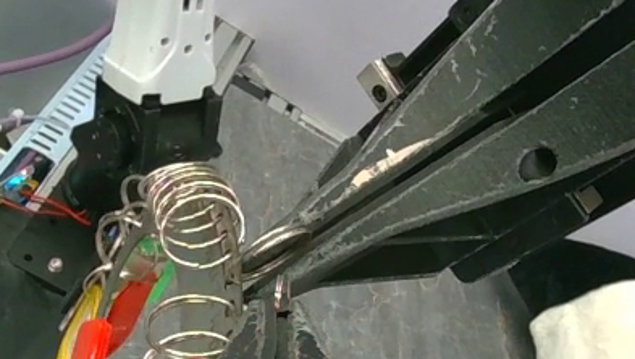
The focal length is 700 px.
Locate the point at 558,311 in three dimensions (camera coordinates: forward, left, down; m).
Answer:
(0.676, -0.232, 0.128)

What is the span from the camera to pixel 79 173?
529 mm

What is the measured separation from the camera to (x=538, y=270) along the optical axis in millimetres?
711

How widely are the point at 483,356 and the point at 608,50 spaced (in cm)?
57.7

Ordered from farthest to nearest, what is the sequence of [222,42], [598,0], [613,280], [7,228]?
[222,42], [613,280], [7,228], [598,0]

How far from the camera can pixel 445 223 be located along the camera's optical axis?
7.67 inches

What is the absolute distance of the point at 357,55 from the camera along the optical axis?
2.624ft

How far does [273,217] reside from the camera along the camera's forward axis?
2.199 feet

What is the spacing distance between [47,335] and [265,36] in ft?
1.460

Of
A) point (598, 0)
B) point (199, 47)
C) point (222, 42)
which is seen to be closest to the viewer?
point (598, 0)

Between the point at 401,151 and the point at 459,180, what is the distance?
16 millimetres

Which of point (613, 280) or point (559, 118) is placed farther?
point (613, 280)

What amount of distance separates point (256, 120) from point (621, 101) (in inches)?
23.63

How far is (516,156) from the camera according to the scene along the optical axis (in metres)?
0.168

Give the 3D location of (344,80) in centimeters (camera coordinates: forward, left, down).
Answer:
(82.4, -3.1, -11.3)

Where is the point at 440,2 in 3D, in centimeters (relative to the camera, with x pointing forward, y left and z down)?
(73.9, -12.5, -18.0)

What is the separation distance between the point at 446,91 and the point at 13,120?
49.6cm

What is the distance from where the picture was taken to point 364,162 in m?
0.172

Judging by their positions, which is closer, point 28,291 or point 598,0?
point 598,0

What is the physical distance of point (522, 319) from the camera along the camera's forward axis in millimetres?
764

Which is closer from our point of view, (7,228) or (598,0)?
(598,0)

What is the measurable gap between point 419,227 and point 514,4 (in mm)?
61

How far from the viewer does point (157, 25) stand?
436 mm
